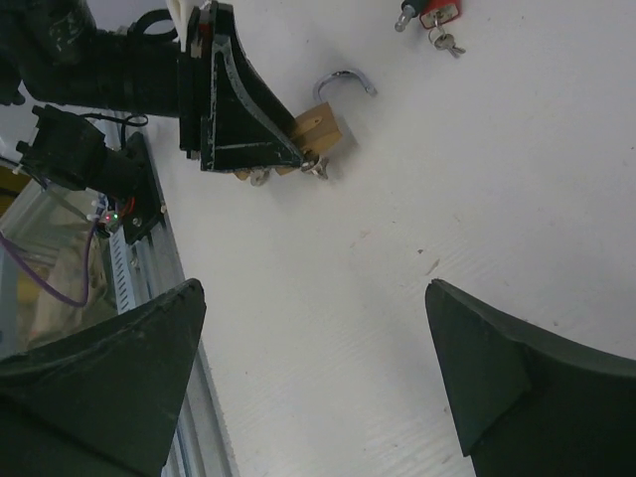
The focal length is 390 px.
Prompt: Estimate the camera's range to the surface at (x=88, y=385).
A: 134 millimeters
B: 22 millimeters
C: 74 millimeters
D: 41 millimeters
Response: C

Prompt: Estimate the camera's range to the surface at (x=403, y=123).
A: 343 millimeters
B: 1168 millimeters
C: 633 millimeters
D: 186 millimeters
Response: A

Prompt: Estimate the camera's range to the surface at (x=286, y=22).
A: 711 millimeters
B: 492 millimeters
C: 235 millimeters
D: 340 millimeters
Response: B

